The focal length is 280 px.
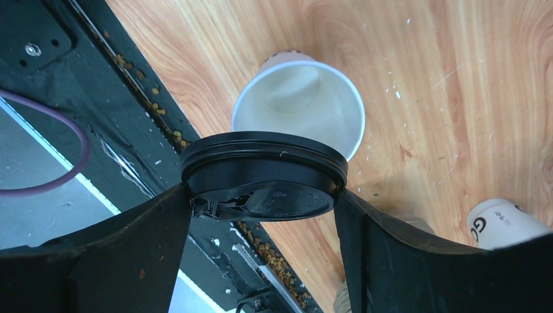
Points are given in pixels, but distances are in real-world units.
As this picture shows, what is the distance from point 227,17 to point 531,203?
448 millimetres

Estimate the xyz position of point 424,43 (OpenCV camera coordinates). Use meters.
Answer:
(0.144, -0.107, 0.265)

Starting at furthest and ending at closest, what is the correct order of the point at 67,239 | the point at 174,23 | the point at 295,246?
the point at 295,246
the point at 174,23
the point at 67,239

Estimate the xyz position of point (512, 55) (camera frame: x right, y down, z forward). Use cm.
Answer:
(23.5, -9.8, 27.2)

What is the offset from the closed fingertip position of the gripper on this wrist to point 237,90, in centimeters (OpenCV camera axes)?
(-3.1, -8.4, 13.7)

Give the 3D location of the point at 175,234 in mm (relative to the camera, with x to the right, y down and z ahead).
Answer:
(-42, 34, 121)

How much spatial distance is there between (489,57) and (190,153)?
0.998 ft

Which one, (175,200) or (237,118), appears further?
(237,118)

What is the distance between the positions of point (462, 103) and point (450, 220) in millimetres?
176

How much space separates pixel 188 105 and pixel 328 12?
16.4 cm

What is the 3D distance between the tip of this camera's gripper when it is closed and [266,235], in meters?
0.282

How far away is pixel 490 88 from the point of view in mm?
289

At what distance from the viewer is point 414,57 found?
272 mm

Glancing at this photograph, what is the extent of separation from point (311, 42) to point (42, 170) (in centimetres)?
33.9

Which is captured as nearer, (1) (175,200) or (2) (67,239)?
(2) (67,239)

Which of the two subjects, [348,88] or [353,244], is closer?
[353,244]

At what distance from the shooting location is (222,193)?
0.127 meters

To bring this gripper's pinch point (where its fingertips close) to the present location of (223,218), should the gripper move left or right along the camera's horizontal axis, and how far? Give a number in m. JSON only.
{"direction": "left", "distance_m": 0.022}

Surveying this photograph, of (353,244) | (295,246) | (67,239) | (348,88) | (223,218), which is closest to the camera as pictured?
(67,239)

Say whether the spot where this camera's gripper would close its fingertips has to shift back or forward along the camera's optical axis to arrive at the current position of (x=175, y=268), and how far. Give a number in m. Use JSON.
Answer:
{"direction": "back", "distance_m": 0.028}

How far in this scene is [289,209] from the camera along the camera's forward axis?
0.152 meters

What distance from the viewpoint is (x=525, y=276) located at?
37mm

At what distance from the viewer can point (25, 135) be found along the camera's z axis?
30.4cm

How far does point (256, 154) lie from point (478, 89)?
0.285 m

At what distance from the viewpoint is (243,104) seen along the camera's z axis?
18.4 cm

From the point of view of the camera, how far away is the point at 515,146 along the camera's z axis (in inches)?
12.83

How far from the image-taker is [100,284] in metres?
0.070
